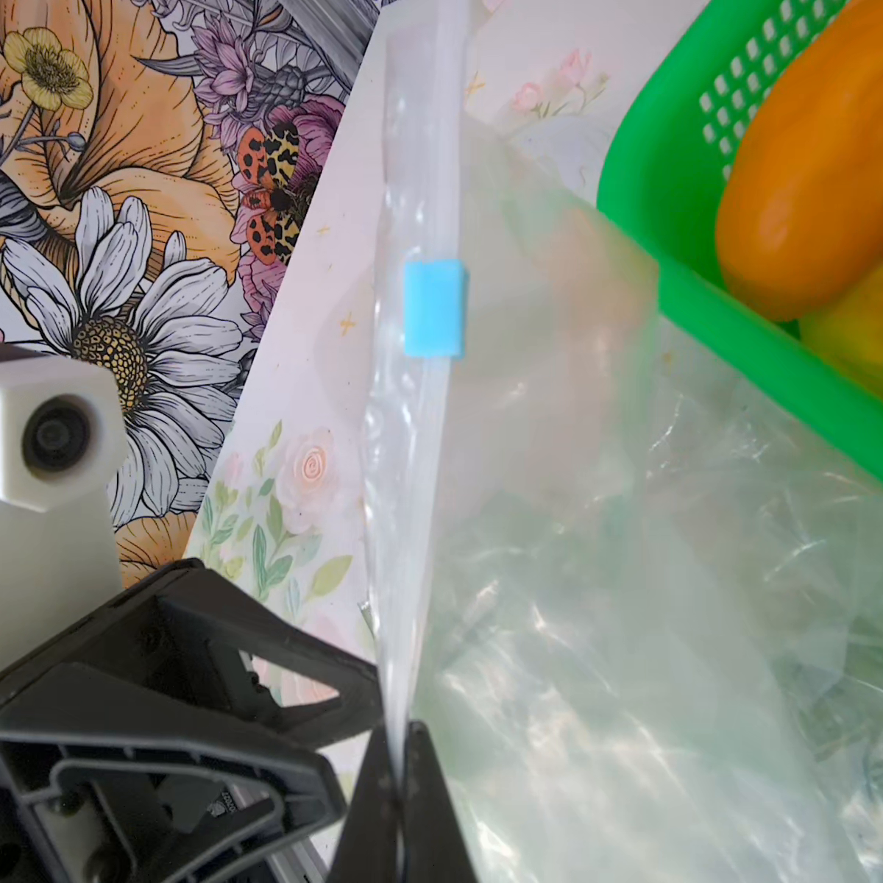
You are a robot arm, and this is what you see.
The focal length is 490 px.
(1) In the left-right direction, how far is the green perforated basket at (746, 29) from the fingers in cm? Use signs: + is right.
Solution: 13.9
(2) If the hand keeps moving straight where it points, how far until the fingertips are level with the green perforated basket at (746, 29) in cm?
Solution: 19.1
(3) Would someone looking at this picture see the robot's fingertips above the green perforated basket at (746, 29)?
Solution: no
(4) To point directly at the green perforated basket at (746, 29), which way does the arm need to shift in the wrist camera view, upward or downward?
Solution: up
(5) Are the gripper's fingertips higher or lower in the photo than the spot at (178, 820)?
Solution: higher
